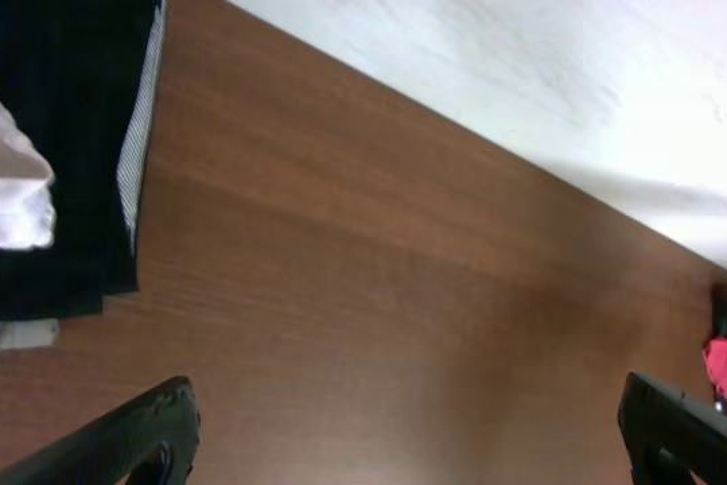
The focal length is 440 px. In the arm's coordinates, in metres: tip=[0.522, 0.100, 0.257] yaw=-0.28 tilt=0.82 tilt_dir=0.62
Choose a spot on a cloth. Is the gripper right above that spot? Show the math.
Cloth: at (16, 210)
Spot straight below the gripper: (205, 334)
Gap right in the image ~ -0.101 m
Gap up in the image ~ 0.064 m
Image right, in the arm's axes = (cos(yaw), sin(yaw)) = (cos(-0.28), sin(-0.28)) = (0.961, -0.276)
Image up, in the arm's axes = (-sin(yaw), cos(yaw)) = (0.276, 0.961)
Move = gap right * image right + gap up * image up = -0.101 * (0.961, -0.276) + 0.064 * (0.276, 0.961) = (-0.079, 0.089) m
New position = tip + move = (0.522, 0.100) + (-0.079, 0.089) = (0.443, 0.189) m
Distance to move = sqrt((-0.079)**2 + 0.089**2) = 0.119 m
Lined up (within 0.02 m)? 0.119 >= 0.02, so no
